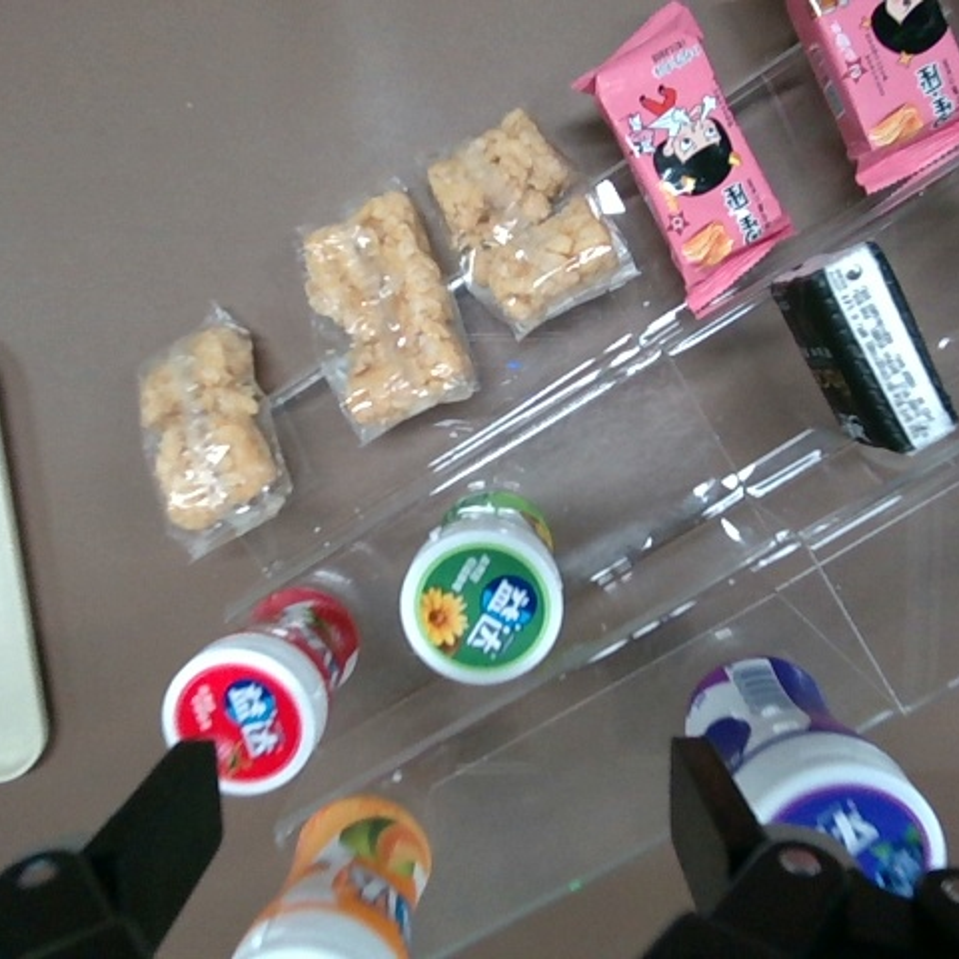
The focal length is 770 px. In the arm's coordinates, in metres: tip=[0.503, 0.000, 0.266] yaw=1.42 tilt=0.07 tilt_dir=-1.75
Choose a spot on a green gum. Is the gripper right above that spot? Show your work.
Green gum: at (484, 600)
Where the gripper would land: (495, 601)
Offset right in the image ≈ -0.003 m
Offset up in the image ≈ 0.001 m
Image right, in the arm's axes = (cos(yaw), sin(yaw)) = (cos(1.42), sin(1.42)) = (0.150, 0.989)
Image up, in the arm's axes = (-sin(yaw), cos(yaw)) = (-0.989, 0.150)
Move = offset right * image right + offset up * image up = -0.003 * (0.150, 0.989) + 0.001 * (-0.989, 0.150) = (-0.001, -0.003) m
Target = tip + move = (0.503, 0.000) + (-0.001, -0.003) = (0.502, -0.003) m
Length of the move = sqrt((-0.001)^2 + (-0.003)^2) = 0.003 m
Lined up (within 0.02 m)? 0.003 < 0.02, so yes
